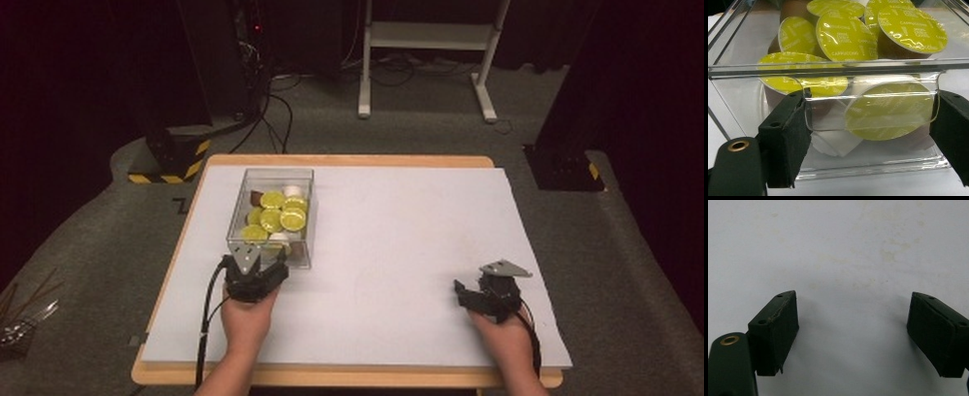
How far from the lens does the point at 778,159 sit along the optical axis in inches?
2.98

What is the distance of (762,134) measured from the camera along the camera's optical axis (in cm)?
7.3

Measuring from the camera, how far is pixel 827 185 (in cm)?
19.6

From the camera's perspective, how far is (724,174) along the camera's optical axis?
5.8cm

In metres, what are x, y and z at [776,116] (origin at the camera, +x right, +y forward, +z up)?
(-0.023, 0.080, -0.007)

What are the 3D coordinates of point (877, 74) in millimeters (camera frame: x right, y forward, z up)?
(18, 98, 11)

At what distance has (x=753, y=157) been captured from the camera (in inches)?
2.52

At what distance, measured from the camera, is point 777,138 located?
73mm

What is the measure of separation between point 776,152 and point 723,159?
0.054ft

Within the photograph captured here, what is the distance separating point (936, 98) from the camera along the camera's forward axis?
0.300 ft

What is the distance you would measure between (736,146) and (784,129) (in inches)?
0.62

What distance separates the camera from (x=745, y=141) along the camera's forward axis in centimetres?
7.1

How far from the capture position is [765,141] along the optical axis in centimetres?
7.4

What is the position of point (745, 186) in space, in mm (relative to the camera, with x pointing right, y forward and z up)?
(-23, 55, -22)
